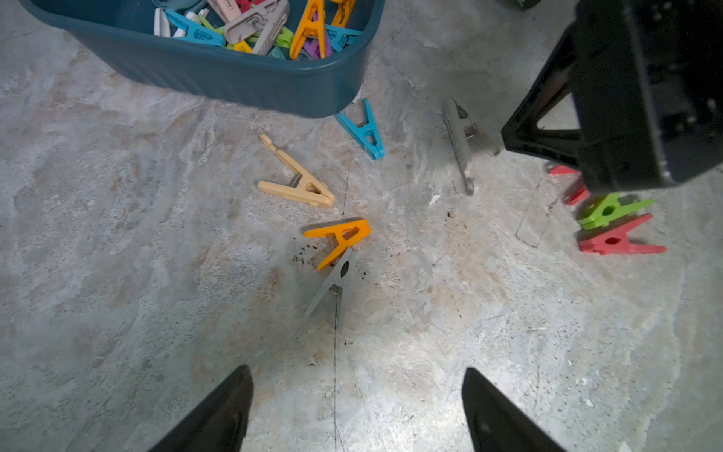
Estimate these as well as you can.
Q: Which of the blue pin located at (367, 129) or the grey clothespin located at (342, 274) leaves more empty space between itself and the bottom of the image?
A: The blue pin.
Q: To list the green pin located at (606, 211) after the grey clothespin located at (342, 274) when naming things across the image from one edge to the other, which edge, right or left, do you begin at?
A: Left.
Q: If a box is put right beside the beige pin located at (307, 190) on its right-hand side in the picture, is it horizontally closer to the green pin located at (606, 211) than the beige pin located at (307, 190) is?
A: Yes.
